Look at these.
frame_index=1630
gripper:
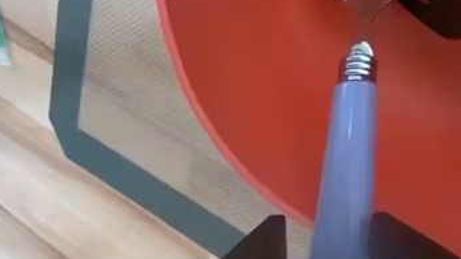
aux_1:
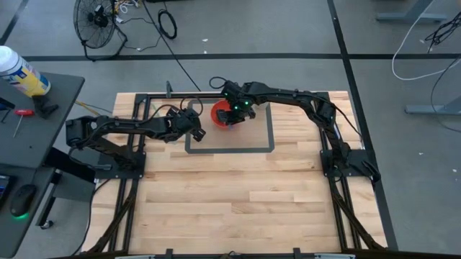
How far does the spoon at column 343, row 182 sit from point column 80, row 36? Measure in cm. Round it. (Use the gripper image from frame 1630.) 20
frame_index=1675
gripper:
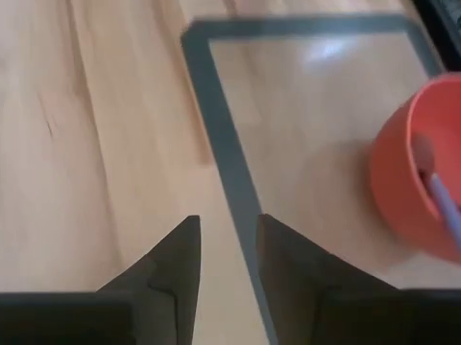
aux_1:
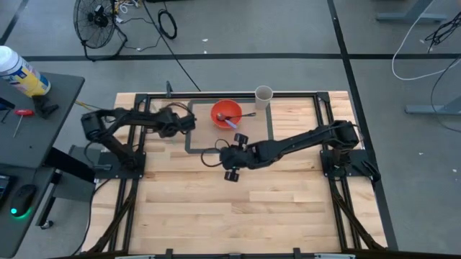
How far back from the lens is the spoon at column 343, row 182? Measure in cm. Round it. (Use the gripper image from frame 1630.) 10
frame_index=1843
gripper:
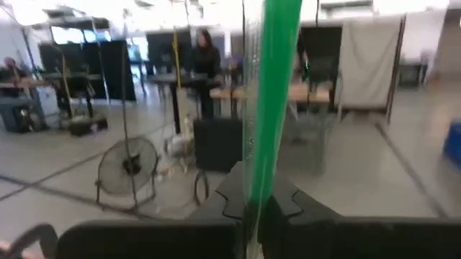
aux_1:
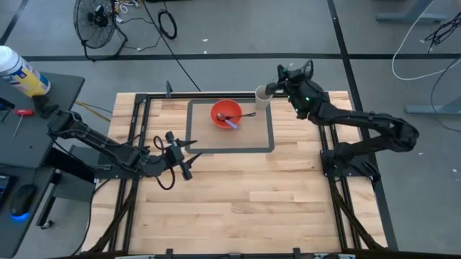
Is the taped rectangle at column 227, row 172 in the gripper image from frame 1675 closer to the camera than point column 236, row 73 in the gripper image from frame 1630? no
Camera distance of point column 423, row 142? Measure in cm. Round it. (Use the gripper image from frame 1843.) 325
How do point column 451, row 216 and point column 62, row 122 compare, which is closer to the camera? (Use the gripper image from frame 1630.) point column 451, row 216
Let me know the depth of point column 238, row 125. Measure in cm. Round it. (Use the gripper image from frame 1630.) 13
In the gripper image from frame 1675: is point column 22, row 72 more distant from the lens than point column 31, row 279 yes
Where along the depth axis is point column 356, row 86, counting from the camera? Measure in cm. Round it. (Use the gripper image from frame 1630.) 11
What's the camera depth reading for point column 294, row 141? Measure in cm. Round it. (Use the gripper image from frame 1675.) 27
